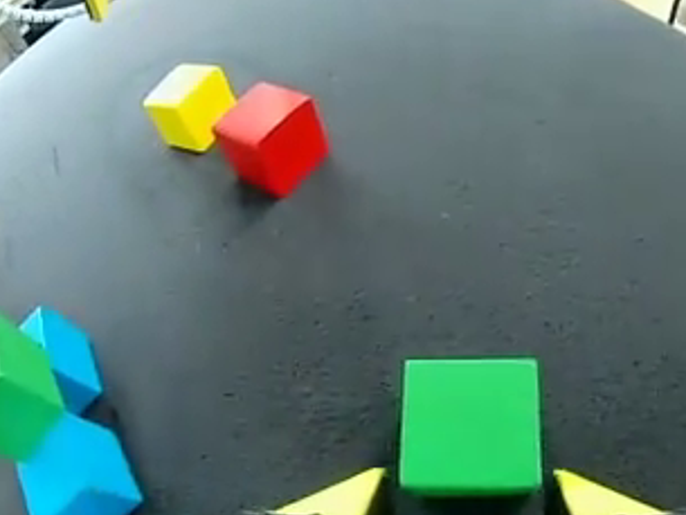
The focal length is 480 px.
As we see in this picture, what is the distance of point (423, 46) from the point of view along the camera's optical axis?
228 millimetres

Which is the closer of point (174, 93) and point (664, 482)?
point (664, 482)

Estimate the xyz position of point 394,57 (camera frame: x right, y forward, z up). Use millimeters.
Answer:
(22, 228, 103)

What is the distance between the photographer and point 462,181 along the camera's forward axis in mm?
172

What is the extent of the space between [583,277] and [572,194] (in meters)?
0.035

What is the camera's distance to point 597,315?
5.09 inches

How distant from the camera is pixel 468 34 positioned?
0.226 m

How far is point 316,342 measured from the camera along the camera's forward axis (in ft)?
0.497

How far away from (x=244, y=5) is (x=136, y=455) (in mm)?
305

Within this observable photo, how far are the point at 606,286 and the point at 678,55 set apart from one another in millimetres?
158

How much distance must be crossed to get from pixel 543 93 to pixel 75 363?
0.222 meters

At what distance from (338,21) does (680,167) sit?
208 millimetres

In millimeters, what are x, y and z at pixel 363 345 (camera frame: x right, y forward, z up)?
(6, 147, -27)

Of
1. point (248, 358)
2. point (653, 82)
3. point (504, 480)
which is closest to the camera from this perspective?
point (504, 480)

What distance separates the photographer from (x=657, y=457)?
10.1 centimetres

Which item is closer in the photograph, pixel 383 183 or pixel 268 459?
pixel 268 459

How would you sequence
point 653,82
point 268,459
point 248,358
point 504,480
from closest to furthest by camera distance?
1. point 504,480
2. point 268,459
3. point 248,358
4. point 653,82

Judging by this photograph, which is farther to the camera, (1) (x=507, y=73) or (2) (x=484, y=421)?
(1) (x=507, y=73)

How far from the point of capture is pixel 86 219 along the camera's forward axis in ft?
0.745

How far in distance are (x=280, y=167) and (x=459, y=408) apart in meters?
0.117

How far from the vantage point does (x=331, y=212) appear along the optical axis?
0.179 metres

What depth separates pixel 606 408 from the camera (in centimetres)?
11.4

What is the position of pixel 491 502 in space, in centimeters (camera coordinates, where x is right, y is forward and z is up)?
(3.7, 11.0, -6.6)
